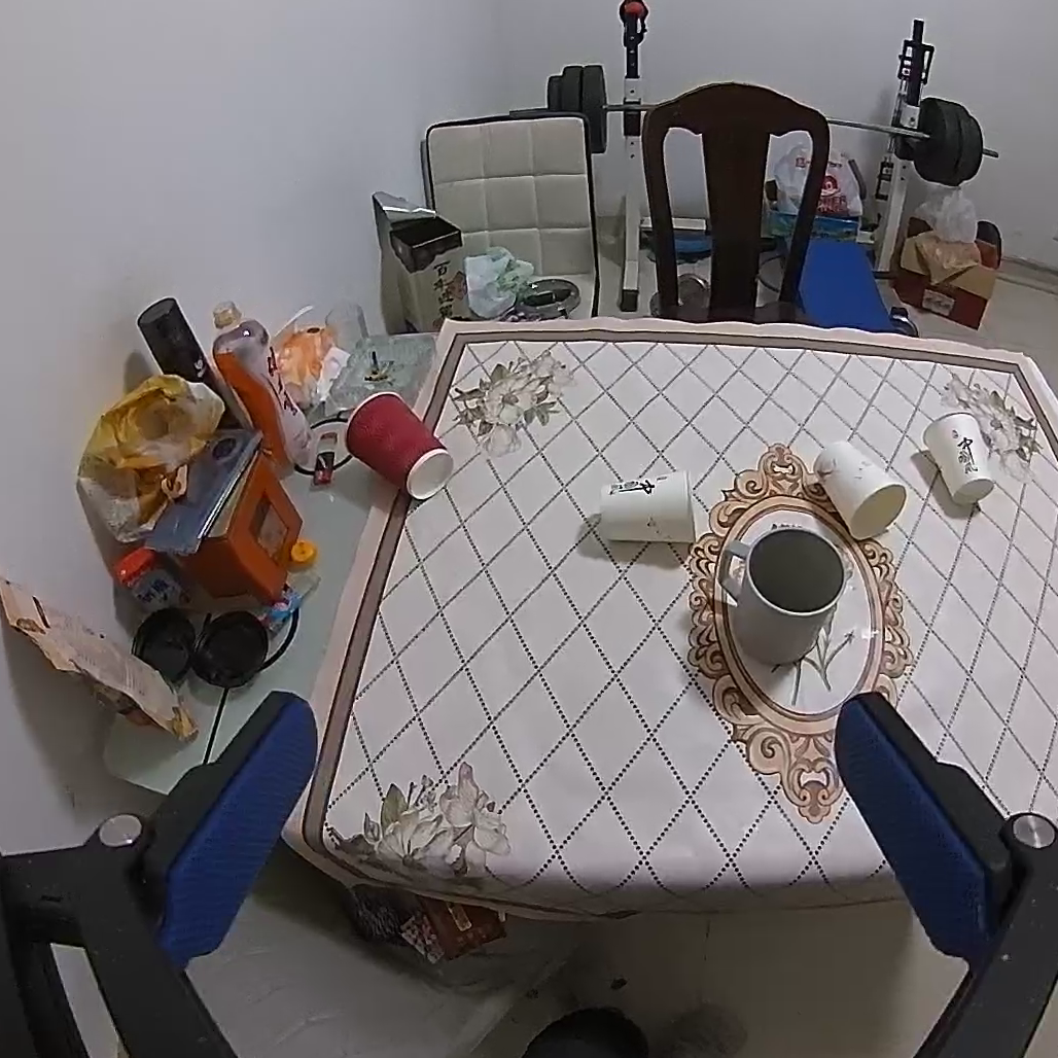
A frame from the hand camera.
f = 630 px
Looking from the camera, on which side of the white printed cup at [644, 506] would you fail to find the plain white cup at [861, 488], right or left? Left.
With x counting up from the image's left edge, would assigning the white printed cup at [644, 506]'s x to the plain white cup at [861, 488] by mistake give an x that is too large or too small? Too small.
